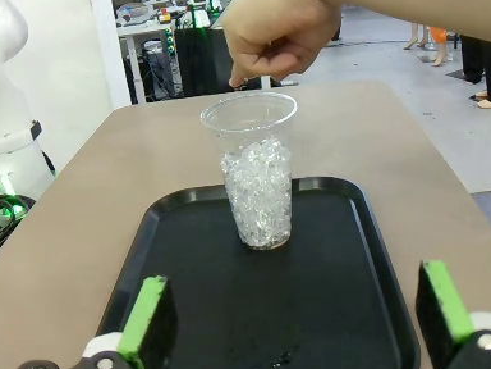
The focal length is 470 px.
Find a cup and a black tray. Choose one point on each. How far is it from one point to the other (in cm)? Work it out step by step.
Cup: at (249, 124), depth ≈ 44.2 cm
Black tray: at (298, 333), depth ≈ 34.5 cm
Difference across the image ≈ 17.0 cm
Depth difference = 44.2 - 34.5 = 9.7 cm
Distance = sqrt(difference across the image^2 + depth difference^2) = sqrt(17.0^2 + 9.7^2) = 19.6 cm
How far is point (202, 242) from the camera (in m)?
0.484
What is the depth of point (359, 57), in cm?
473.3
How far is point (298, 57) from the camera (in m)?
0.404
